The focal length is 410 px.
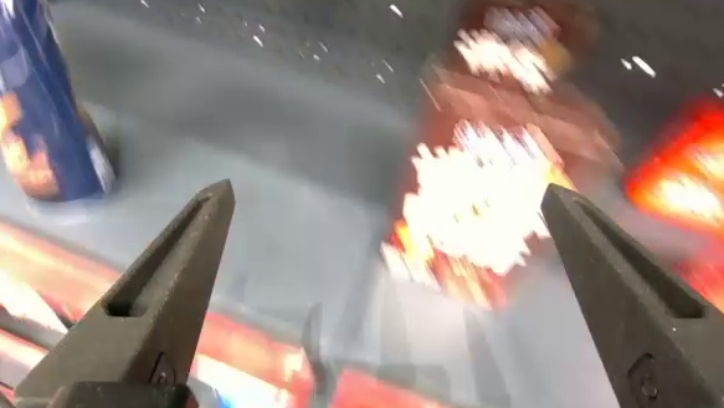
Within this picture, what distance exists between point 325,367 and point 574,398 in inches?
6.46

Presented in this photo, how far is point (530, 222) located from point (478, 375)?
4.15 inches

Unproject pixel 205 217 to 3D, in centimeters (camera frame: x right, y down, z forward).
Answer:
(-3.9, 0.3, 10.1)

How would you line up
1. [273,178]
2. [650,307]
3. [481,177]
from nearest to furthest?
[650,307] < [481,177] < [273,178]

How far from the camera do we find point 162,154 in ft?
1.168

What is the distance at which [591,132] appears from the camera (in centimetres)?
21.0

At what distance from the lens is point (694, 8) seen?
1.140 ft

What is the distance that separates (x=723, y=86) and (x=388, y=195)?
0.336 m

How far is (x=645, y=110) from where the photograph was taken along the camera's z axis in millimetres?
421

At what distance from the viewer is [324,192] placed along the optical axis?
35.5 cm

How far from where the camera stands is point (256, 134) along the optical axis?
39.1cm

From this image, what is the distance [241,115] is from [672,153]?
1.363ft

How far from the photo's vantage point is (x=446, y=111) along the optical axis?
0.225 metres

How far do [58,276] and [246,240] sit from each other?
0.406 ft

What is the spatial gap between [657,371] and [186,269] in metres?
0.093

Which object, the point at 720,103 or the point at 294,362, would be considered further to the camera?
the point at 720,103

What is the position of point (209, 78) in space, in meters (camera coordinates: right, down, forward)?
(-0.164, -0.134, 0.438)

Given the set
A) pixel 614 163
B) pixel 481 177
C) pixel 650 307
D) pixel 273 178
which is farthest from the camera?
pixel 614 163

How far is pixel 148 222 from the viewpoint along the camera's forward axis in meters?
0.308

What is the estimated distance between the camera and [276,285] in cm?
28.7

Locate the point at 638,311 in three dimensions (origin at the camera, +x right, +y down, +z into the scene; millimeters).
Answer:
(53, 21, 78)

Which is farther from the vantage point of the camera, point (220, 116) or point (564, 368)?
point (220, 116)

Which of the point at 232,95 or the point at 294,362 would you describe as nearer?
the point at 294,362
